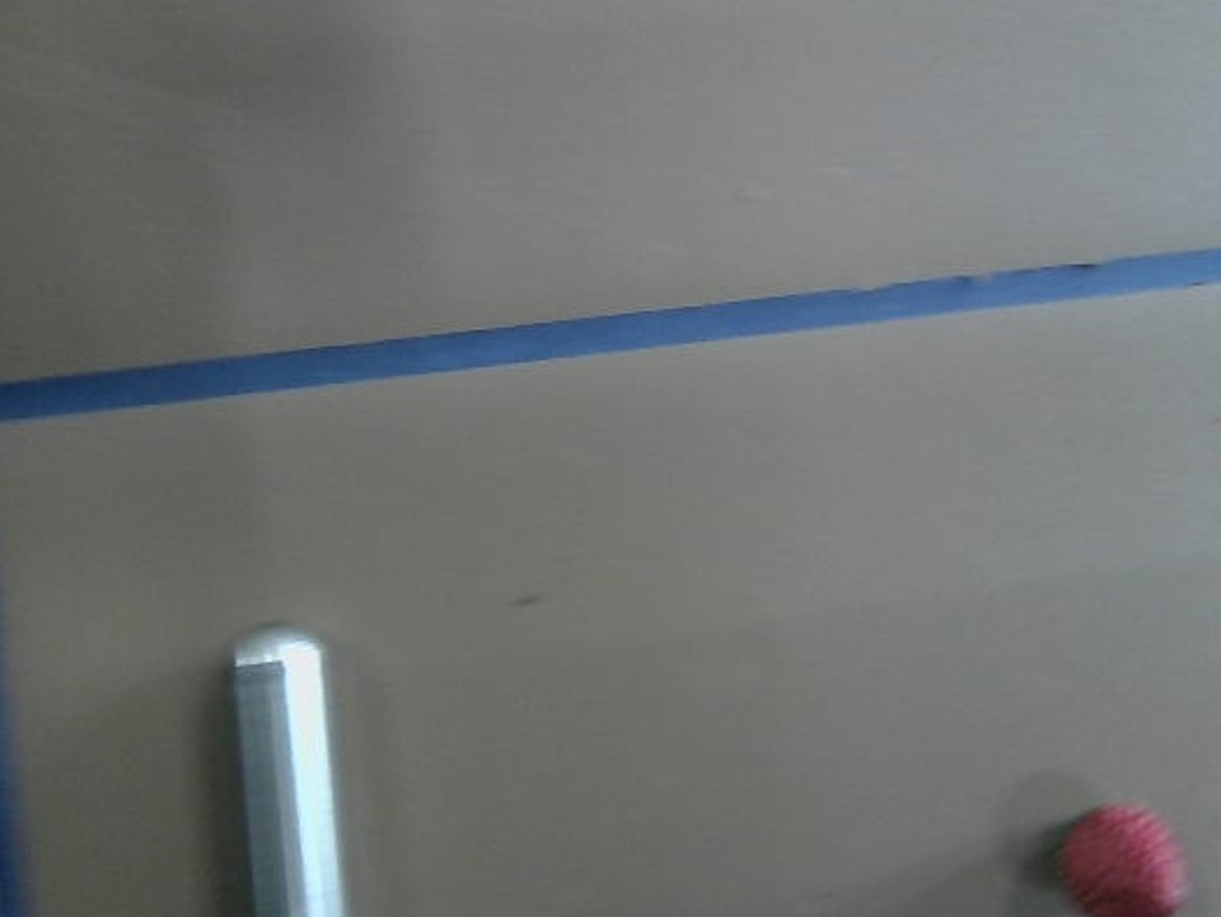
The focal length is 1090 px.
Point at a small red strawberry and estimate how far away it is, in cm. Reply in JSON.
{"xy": [1123, 869], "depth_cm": 28.4}
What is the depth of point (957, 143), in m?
0.298
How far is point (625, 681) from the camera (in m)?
0.290
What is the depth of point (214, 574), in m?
0.278
